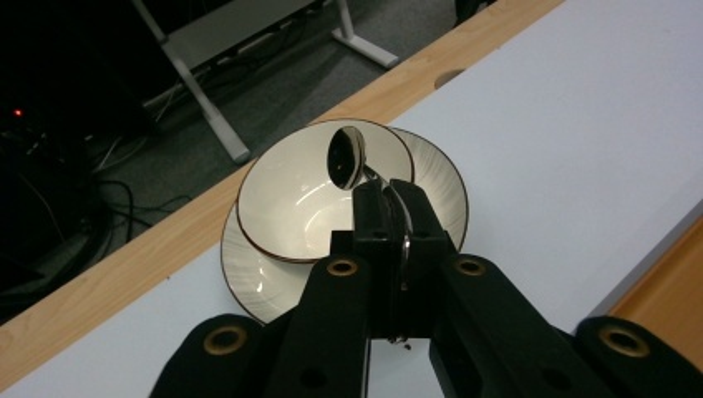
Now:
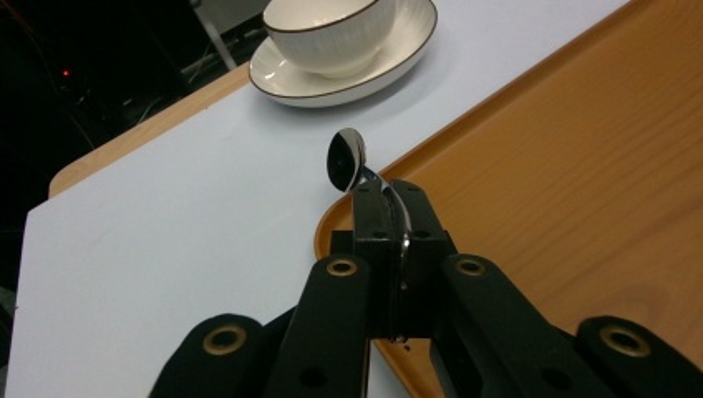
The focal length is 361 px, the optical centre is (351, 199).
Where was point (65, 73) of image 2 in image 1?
[17, 113]
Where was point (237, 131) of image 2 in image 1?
hidden
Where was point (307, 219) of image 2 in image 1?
out of view
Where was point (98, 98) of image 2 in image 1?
[56, 139]
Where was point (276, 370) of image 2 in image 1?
on the gripper
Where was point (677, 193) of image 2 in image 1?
out of view
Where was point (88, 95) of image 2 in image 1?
[44, 138]
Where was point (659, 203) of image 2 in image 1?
out of view
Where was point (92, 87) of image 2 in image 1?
[48, 127]
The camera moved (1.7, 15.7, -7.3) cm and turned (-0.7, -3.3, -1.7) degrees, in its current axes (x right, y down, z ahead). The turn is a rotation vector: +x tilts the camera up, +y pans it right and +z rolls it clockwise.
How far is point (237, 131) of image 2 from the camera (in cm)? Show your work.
Match in image 1: hidden, so can't triangulate
Depth by eye ≈ 34.2 cm
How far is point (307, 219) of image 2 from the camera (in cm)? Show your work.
Match in image 1: out of view, so can't triangulate
Depth by eye ≈ 24.7 cm
